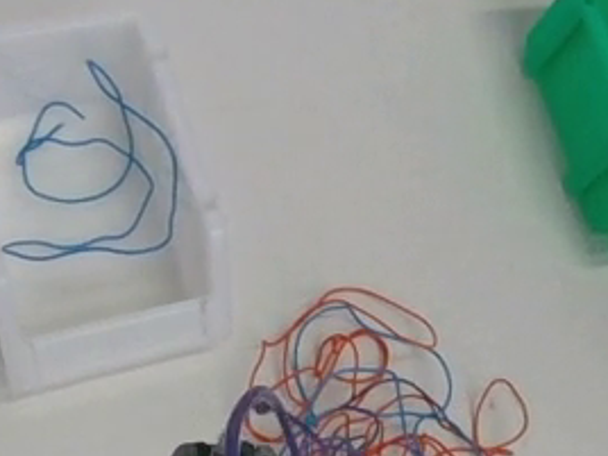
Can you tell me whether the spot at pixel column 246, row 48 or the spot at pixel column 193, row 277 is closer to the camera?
The spot at pixel column 193, row 277.

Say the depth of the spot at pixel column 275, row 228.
58.9 cm.

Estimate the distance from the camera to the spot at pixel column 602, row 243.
64.0 cm.

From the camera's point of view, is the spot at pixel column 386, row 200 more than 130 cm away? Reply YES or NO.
NO.

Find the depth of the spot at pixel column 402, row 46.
66.7 cm.

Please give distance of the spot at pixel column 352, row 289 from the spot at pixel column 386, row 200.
6.5 cm.

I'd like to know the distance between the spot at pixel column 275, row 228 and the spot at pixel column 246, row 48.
12.5 cm.

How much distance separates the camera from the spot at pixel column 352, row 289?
58.5 cm.

